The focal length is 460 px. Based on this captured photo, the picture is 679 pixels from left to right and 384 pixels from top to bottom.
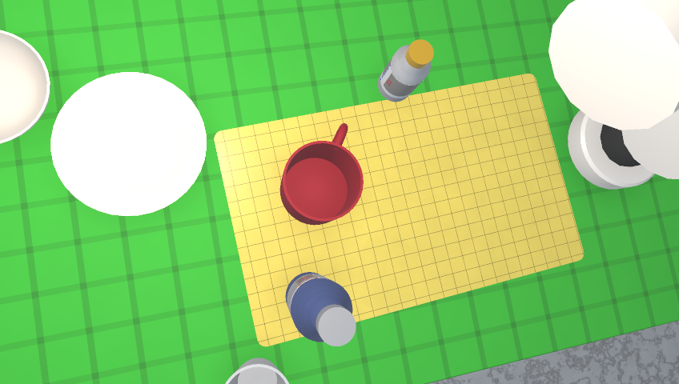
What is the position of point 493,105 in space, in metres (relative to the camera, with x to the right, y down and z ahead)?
(0.221, -0.124, 0.659)

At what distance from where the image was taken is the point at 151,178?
56.9cm

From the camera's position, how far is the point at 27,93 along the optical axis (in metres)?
0.56

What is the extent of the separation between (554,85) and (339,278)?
425 mm

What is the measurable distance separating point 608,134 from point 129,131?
629 mm

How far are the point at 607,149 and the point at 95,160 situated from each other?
669 mm

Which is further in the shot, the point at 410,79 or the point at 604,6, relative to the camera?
the point at 410,79

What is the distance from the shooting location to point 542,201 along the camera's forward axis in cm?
65.3

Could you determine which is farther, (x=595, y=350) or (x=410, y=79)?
(x=595, y=350)

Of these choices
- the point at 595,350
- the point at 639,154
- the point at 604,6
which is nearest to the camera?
the point at 604,6

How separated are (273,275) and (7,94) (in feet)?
1.27

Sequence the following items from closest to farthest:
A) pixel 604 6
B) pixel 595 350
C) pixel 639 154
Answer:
pixel 604 6 → pixel 639 154 → pixel 595 350

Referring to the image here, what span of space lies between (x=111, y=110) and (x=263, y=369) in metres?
0.37

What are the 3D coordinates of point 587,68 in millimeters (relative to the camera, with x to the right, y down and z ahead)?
(179, -89, 333)

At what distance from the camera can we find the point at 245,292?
57.5 centimetres

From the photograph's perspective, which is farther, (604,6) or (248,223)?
(248,223)

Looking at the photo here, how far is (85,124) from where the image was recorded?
22.02 inches

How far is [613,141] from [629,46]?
373 mm

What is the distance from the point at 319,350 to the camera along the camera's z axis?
0.58m

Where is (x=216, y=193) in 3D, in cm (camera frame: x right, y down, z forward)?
(-15.6, 0.2, 58.4)

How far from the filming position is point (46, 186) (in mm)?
553

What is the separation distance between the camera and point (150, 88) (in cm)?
57.0

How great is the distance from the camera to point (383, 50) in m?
0.64
